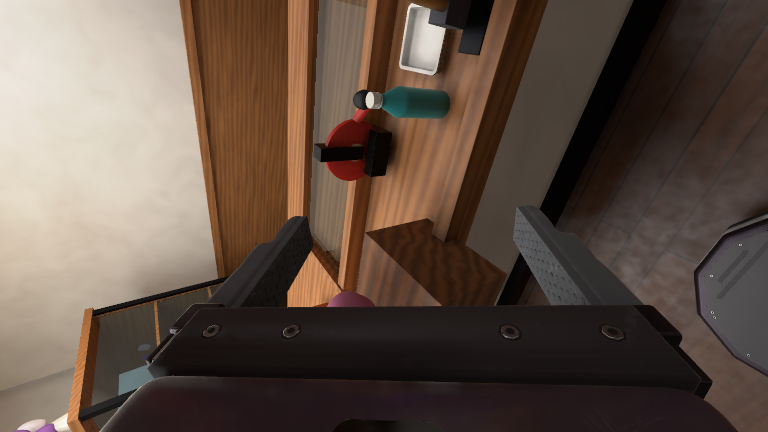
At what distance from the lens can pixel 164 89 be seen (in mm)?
3088

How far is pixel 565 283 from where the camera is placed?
103 mm

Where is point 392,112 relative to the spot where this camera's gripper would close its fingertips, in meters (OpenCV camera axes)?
(0.006, -0.242, 0.518)

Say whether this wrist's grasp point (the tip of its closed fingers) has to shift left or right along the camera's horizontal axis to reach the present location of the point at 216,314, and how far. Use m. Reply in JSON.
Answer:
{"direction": "left", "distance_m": 0.058}

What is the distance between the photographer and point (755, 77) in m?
0.94

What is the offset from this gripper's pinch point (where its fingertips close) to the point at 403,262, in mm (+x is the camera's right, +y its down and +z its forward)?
(31, 99, 510)

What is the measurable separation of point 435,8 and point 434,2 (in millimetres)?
12

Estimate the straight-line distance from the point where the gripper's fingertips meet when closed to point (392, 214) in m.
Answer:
0.86

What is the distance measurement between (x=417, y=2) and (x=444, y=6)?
0.211 feet

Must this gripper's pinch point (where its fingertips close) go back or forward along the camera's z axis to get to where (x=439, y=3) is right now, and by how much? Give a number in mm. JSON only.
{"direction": "forward", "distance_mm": 394}

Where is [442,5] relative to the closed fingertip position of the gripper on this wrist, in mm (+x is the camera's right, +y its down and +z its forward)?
(97, -403, 400)

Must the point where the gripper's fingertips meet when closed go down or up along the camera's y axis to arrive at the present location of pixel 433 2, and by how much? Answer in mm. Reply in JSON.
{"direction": "up", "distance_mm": 399}

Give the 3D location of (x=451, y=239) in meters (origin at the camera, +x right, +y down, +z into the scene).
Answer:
(0.178, 0.062, 0.789)

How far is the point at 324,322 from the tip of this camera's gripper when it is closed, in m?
0.10

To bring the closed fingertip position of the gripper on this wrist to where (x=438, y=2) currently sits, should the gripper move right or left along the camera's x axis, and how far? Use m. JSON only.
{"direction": "right", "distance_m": 0.088}

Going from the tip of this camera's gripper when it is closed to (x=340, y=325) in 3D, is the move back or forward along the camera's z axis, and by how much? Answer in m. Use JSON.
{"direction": "back", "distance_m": 0.091}

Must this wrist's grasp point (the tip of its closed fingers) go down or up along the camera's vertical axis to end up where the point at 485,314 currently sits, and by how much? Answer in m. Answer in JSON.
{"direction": "down", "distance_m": 0.017}

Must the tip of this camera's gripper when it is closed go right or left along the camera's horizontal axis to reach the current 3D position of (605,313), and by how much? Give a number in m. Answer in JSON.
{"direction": "right", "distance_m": 0.037}

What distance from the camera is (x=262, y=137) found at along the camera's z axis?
3804mm
